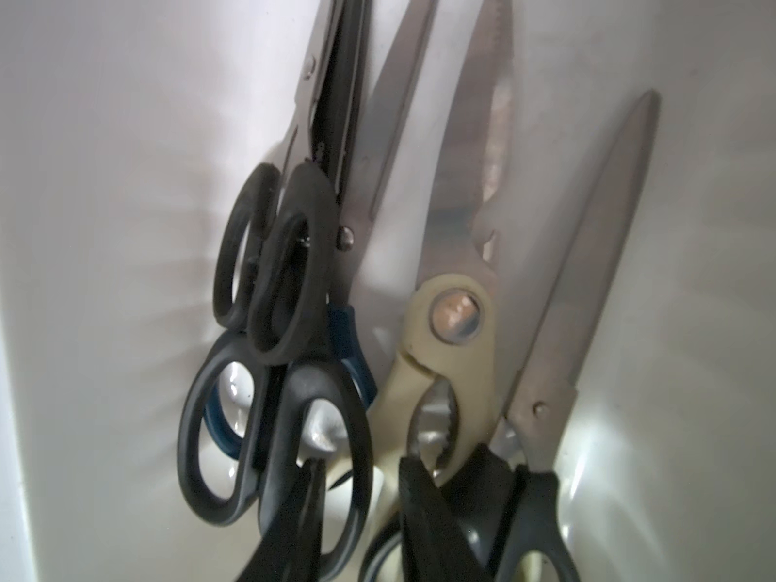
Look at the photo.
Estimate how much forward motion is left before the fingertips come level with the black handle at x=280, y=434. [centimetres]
1.1 cm.
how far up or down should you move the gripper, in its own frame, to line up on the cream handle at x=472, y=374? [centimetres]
2.5 cm up.
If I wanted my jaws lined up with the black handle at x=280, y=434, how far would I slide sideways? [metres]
0.025 m to the left.
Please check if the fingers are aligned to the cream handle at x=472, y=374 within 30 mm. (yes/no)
No.
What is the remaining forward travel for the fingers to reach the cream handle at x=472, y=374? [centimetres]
1.3 cm.
